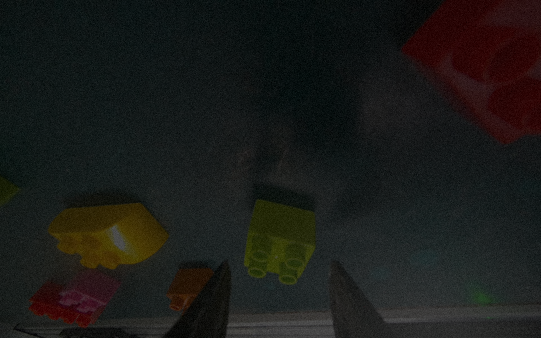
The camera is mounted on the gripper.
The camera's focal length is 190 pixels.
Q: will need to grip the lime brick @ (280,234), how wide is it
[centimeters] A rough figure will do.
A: 3 cm.
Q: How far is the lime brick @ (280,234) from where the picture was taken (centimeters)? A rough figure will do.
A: 8 cm.
